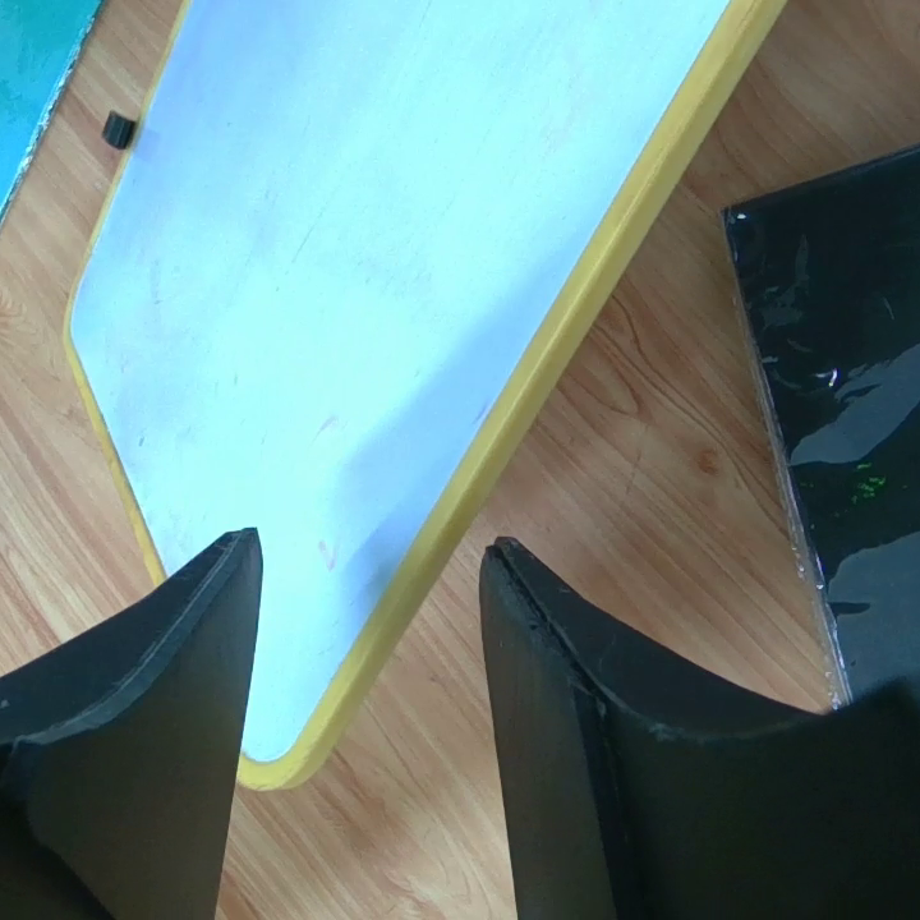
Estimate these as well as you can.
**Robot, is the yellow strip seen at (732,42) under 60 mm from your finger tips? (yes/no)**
no

